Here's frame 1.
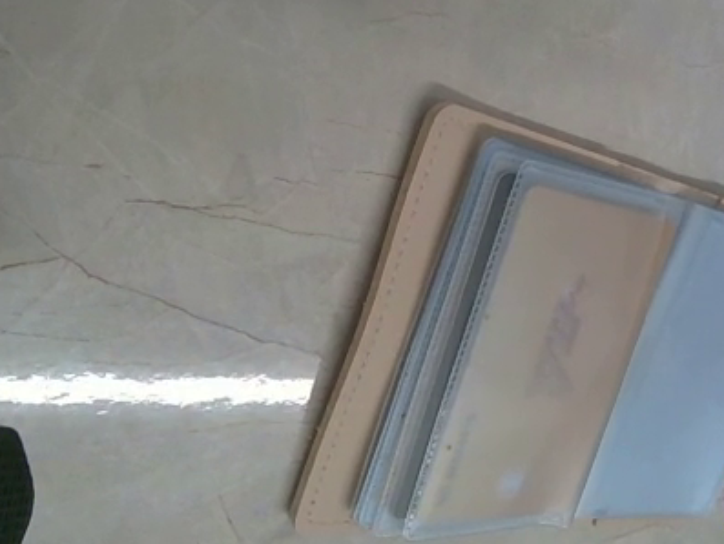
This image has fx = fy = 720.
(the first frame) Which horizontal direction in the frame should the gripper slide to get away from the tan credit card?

left

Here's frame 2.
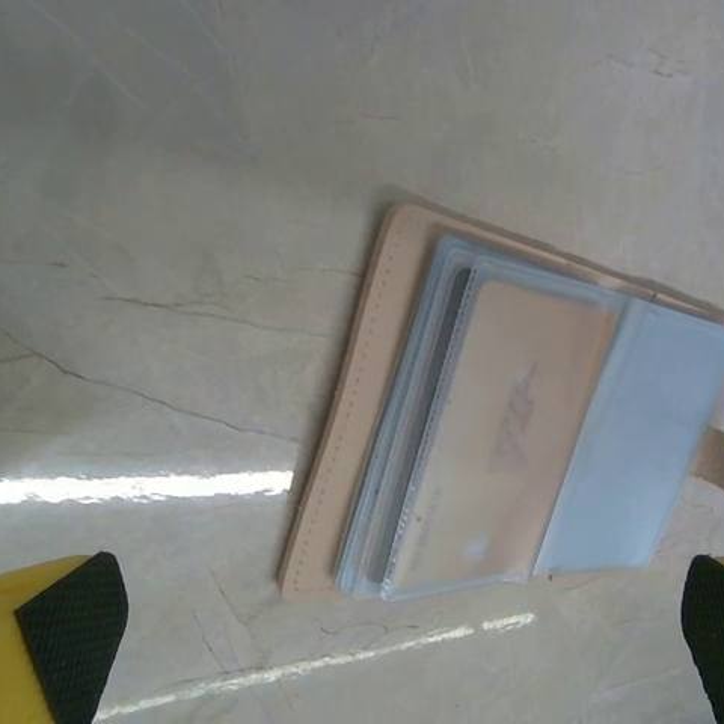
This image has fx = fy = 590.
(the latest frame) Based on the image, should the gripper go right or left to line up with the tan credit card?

right

